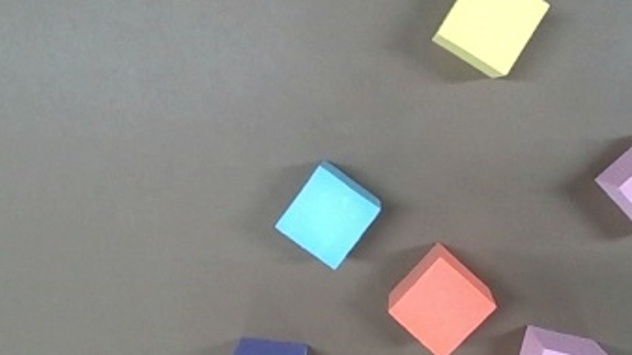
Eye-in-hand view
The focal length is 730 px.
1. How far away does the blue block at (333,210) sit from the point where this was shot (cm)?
That's 56.7 cm.
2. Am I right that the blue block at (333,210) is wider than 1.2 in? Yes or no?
Yes.
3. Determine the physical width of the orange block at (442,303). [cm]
Maybe 6.6 cm.
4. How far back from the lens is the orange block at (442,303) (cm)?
Its depth is about 57.1 cm.
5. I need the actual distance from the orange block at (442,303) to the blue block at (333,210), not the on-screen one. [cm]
It comes to 11.3 cm.
